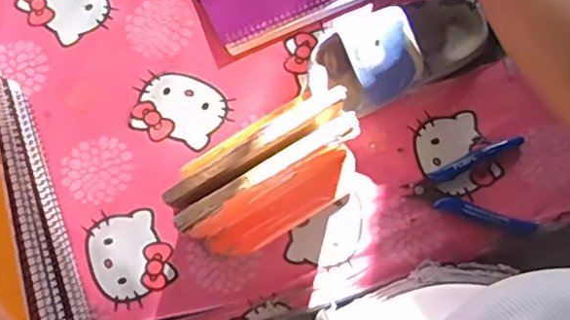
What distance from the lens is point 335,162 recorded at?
0.521 meters

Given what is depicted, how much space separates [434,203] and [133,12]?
0.347 metres

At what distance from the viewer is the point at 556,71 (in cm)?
40.2

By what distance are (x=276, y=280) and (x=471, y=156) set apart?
21.3 centimetres

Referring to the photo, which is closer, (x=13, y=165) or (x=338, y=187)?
(x=13, y=165)

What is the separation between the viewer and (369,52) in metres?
0.511

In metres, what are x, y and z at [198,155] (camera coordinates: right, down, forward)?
(-0.082, -0.004, 0.541)

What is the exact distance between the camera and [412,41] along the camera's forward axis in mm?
495

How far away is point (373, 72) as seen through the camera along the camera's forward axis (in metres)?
0.508

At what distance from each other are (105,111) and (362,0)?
0.274 m

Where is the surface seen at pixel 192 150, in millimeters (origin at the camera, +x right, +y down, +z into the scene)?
(-88, -9, 543)

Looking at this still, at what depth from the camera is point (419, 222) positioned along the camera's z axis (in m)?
0.523

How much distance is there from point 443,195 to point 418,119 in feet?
0.256

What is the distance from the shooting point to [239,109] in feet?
1.808

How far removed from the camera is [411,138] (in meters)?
0.542

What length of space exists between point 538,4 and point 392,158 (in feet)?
0.592

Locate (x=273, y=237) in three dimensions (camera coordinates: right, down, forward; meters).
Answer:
(-0.010, 0.072, 0.520)

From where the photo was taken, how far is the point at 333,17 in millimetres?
572

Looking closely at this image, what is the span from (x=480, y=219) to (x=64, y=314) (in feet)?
1.204

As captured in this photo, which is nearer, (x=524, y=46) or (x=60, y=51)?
(x=524, y=46)

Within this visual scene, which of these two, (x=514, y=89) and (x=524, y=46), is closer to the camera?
(x=524, y=46)
